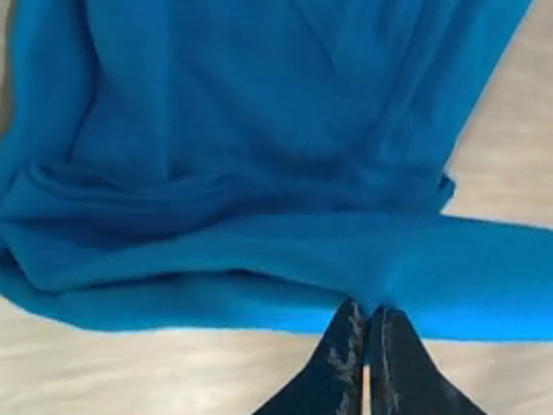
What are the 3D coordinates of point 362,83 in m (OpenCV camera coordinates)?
(0.035, -0.050, 0.328)

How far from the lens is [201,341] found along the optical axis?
374 mm

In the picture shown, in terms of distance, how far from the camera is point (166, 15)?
265mm

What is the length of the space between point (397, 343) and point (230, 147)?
197mm

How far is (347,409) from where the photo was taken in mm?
94

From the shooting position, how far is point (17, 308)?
307 millimetres

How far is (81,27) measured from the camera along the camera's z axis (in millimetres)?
257

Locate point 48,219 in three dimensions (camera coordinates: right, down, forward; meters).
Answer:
(-0.074, 0.004, 0.280)

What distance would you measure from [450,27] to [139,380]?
8.01 inches

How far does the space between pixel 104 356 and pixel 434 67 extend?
0.602ft

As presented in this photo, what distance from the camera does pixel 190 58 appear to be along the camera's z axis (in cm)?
28.1

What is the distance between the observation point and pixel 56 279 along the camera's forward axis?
274 millimetres

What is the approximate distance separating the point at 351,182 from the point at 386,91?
0.135ft

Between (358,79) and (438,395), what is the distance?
240 mm

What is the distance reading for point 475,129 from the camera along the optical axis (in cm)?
39.3

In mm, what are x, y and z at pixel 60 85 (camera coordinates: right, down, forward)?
(-65, -38, 262)

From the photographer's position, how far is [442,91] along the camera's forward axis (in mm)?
350
